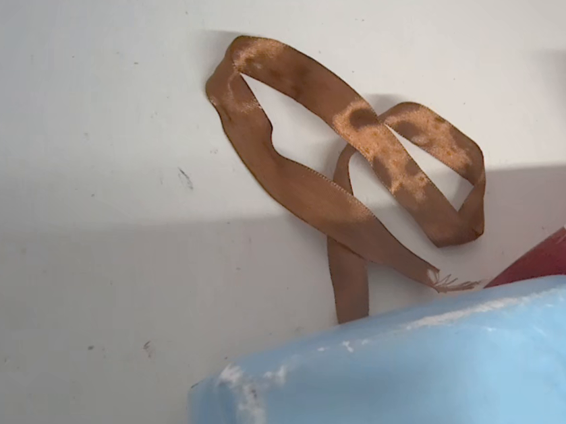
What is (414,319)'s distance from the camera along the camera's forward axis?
12.6 centimetres

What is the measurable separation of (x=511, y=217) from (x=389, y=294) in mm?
97

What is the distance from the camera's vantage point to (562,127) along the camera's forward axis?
28.9cm

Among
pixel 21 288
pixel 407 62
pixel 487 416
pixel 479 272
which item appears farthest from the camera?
pixel 407 62

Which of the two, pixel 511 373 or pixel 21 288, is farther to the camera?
pixel 21 288

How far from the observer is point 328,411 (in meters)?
0.109

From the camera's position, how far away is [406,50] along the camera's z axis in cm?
27.8

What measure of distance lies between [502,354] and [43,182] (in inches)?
7.16

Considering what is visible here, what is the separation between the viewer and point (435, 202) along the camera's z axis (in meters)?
0.232

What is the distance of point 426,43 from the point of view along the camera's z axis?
0.284 m

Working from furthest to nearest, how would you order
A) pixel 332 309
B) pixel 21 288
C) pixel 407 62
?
pixel 407 62 > pixel 332 309 > pixel 21 288

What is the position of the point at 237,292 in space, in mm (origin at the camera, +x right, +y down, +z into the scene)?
(-17, 33, 201)

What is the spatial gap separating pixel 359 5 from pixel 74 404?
0.244 m

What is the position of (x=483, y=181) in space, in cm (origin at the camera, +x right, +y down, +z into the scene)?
(11.8, -1.6, 24.7)

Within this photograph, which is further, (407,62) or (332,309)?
(407,62)

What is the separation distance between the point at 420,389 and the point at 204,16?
206mm

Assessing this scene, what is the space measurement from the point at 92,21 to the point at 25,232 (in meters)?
0.098

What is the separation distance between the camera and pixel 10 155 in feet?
0.666

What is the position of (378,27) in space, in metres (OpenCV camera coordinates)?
(0.062, -0.107, 0.279)

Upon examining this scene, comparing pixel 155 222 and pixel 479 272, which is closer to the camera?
pixel 155 222

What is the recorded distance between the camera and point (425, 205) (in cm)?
23.2

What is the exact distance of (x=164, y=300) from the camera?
0.635 ft

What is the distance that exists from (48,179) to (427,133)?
0.181 meters
